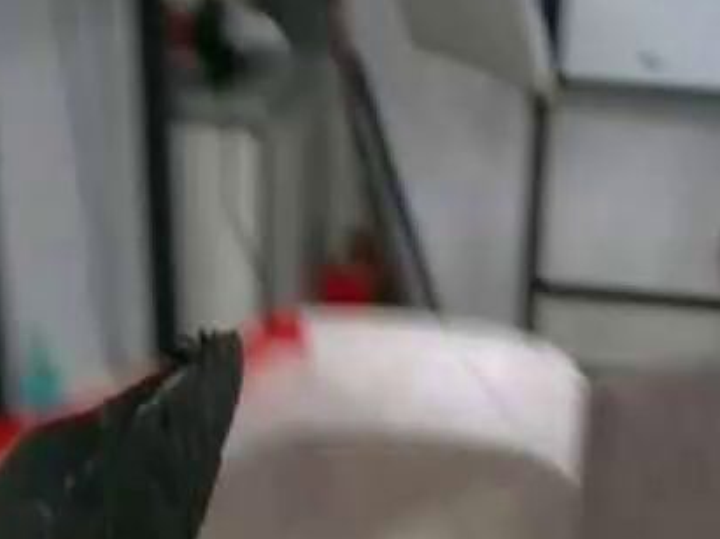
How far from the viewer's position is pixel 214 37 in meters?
1.926

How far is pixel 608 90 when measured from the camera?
106.69 inches

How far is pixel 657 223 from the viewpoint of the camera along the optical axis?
110.43 inches

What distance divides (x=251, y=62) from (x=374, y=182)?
0.857 meters

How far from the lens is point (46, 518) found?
0.289 ft

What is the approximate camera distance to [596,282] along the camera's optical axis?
9.408 feet

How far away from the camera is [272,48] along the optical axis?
2121 millimetres

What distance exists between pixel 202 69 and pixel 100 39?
2.200 ft

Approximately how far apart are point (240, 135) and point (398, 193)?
1.070 metres

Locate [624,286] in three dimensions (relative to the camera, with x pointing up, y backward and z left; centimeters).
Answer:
(-4.1, -286.3, -91.5)

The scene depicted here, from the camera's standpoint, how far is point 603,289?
9.283 ft

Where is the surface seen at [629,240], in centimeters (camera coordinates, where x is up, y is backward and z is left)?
(7.6, -282.7, -92.0)

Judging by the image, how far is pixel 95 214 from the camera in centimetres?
126.8

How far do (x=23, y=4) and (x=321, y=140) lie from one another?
167.2 centimetres

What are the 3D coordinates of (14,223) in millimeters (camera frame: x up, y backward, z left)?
(35, -1072, 382)

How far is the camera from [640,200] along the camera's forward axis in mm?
2790
